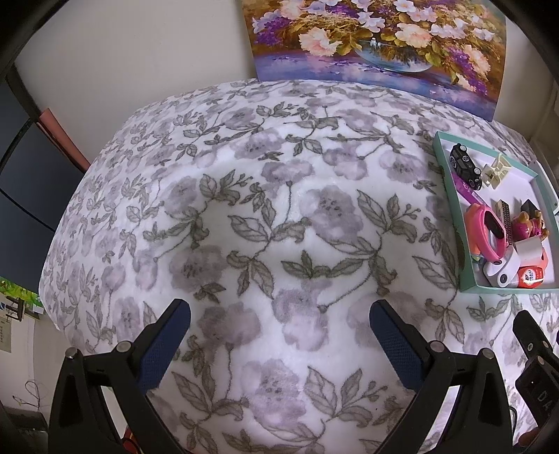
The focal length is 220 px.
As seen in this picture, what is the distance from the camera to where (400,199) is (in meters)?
0.223

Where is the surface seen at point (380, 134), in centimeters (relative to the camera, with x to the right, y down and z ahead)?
(15.5, -16.0, 27.1)

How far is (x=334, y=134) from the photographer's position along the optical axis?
0.283 metres

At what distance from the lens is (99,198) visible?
1.141 feet

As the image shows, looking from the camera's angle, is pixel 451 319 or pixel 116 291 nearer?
pixel 451 319

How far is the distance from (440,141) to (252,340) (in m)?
0.345

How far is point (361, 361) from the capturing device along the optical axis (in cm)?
16.3

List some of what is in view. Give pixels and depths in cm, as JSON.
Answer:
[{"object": "blanket", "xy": [262, 210], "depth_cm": 24.9}, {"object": "tray", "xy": [451, 196], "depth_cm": 19.6}]

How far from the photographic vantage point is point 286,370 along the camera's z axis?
0.172 meters

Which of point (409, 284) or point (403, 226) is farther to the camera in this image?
point (403, 226)

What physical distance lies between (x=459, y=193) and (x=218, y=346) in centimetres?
34.8

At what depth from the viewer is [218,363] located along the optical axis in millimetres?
182

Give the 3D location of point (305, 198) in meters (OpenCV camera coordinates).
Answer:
(0.031, -0.049, 0.246)

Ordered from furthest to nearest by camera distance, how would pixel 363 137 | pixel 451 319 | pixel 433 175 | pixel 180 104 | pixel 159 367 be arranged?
pixel 180 104, pixel 363 137, pixel 433 175, pixel 451 319, pixel 159 367

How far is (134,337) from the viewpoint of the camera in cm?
20.6

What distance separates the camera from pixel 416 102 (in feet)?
0.985

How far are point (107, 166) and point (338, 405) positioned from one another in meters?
0.660

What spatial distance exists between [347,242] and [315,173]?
0.099 meters
